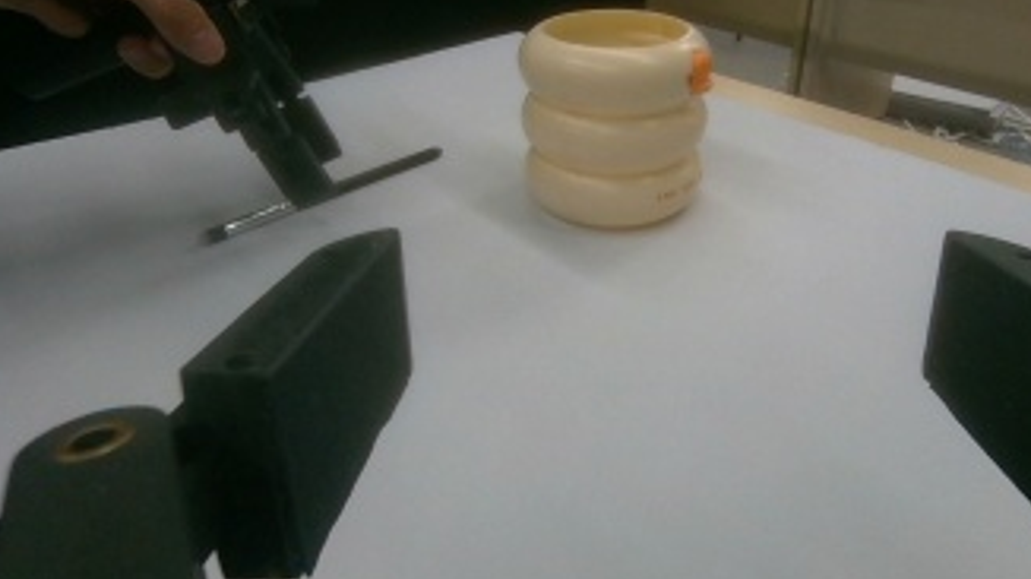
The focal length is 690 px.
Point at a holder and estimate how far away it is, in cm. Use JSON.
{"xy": [615, 124], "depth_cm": 34.1}
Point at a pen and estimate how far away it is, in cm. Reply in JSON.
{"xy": [362, 175], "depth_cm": 42.0}
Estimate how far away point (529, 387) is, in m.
0.272
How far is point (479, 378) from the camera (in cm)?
27.6
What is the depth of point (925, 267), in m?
0.348
